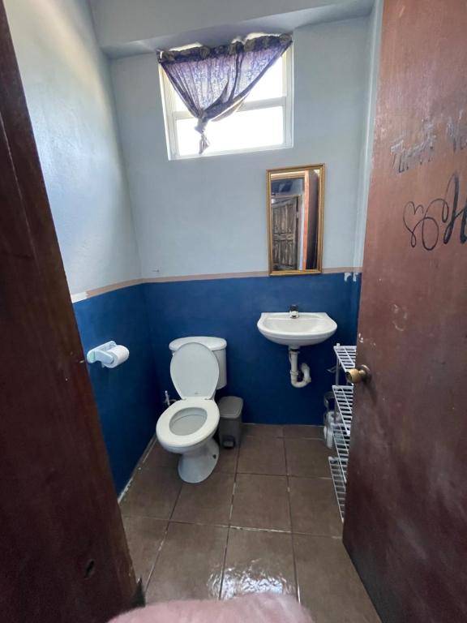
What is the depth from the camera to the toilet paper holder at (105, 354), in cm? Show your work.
Edges: (89, 364), (126, 347)
Real size across the view ≈ 21.4 cm
Size in pixels = sqrt((126 - 89)^2 + (364 - 347)^2) = 41 px
Focal length ≈ 240 px
Distance = focal length * real size / size in pixels = 240 * 21.4 / 41 = 125.3 cm
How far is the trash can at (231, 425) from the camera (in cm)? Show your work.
Edges: (230, 396), (230, 448)
Real size across the view ≈ 37.7 cm
Size in pixels = 448 - 396 = 52 px
Distance = focal length * real size / size in pixels = 240 * 37.7 / 52 = 174.0 cm
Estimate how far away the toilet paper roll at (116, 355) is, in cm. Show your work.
Edges: (104, 366), (129, 351)
Real size across the view ≈ 16.0 cm
Size in pixels = sqrt((129 - 104)^2 + (366 - 351)^2) = 29 px
Distance = focal length * real size / size in pixels = 240 * 16.0 / 29 = 132.4 cm
